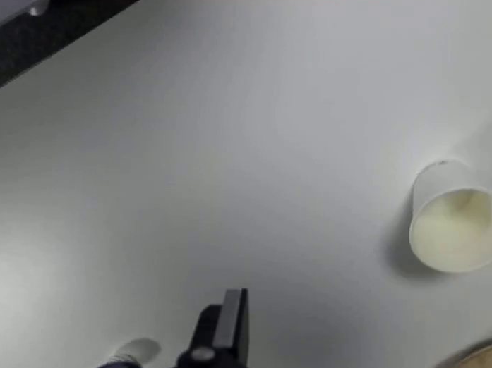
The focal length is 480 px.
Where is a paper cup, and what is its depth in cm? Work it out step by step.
Pixel: (463, 222)
Endpoints: (415, 180), (489, 262)
Span in pixels = √((489 − 415)² + (262 − 180)²) = 110 px
Physical span ≈ 9.4 cm
Distance = focal length × physical span / span in pixels = 480 × 9.4 / 110 = 41.0 cm
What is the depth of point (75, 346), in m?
0.625
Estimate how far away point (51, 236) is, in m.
0.537
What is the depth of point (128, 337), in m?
0.606
